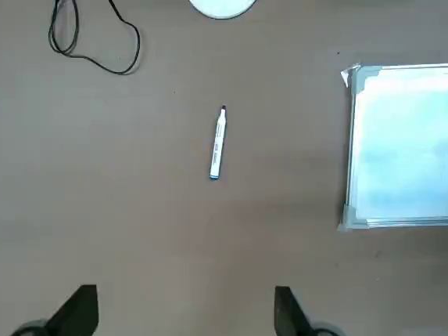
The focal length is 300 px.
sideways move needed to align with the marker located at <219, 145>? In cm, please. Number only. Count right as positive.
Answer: 3.0
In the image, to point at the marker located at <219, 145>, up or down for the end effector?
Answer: up
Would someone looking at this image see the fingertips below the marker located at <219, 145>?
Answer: yes
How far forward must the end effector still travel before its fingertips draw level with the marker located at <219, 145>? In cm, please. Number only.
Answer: 42.6
